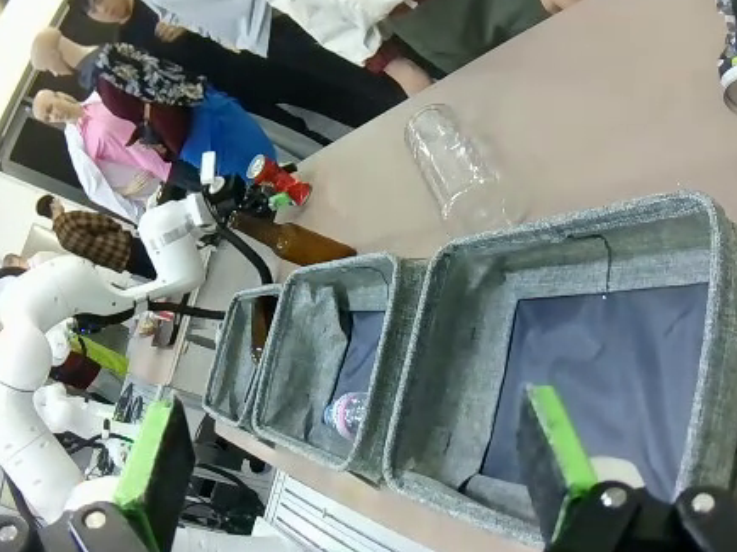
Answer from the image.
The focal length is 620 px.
Question: How far away does the Can basket at pixel <574, 230> sit from the point where this was shot? Use centimetres. No need to be exact. Number only.
Answer: 44

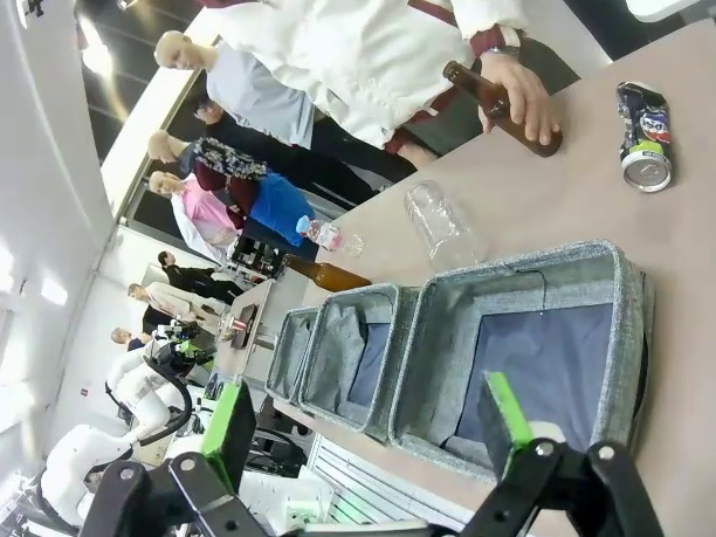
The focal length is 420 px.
Question: How far away does the dark can at pixel <644, 135> sit from the point where this was shot? Use centimetres. No need to be exact. Number only.
Answer: 36

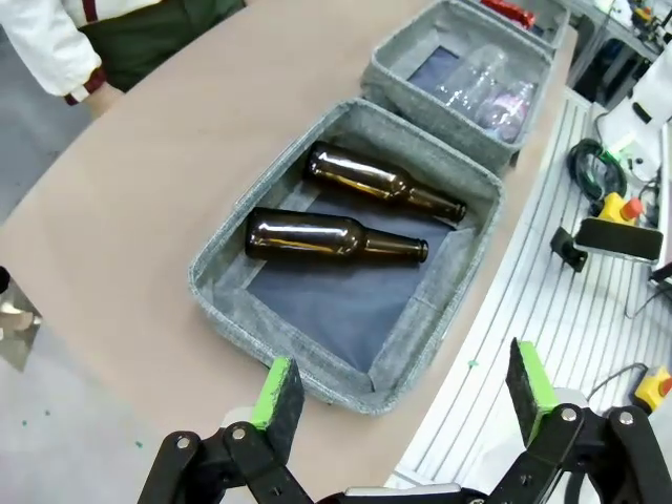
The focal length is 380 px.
Question: How far away does pixel <557, 200> sit from the point where this was shot? Use centimetres. No need to be exact. Number only.
Answer: 68

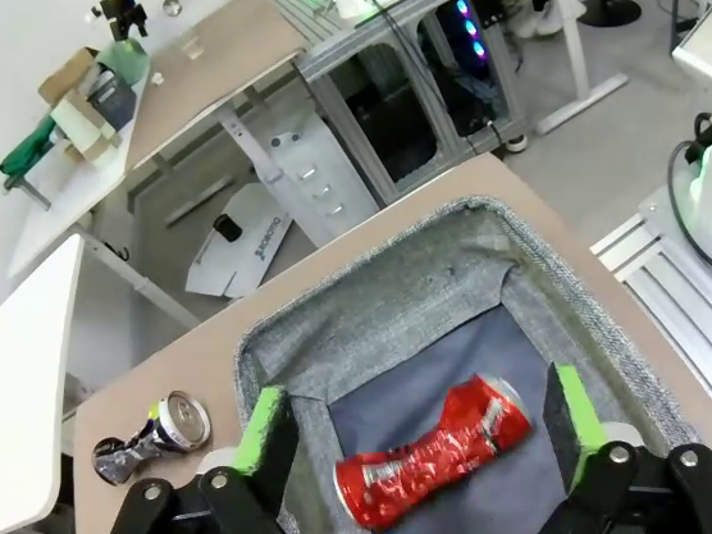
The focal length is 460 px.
Question: How far away does the dented can at pixel <156, 434> sit from the point where this was shot? Use centimetres. No need to be exact. Number only.
Answer: 36

